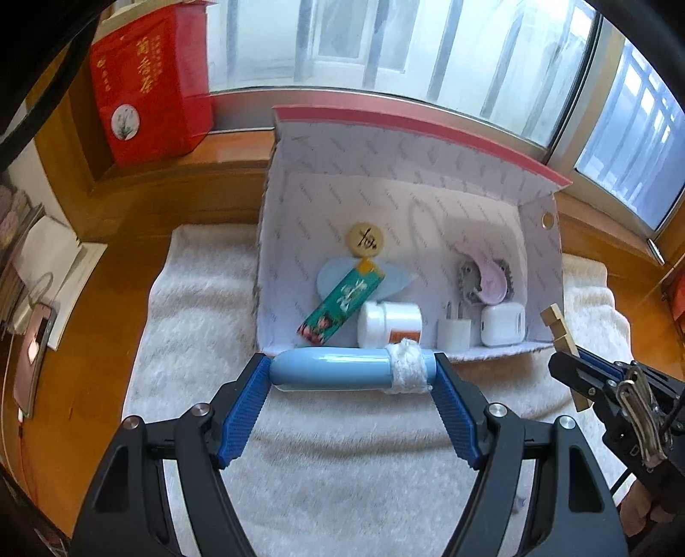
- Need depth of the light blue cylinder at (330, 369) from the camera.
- About 9.9 centimetres.
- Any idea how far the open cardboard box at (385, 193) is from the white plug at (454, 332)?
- Best guess: 14.4 centimetres.
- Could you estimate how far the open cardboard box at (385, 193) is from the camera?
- Maybe 24.1 centimetres.
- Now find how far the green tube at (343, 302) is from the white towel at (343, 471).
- ~13.1 centimetres
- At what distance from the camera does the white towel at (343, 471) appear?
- Depth: 16.0 centimetres.
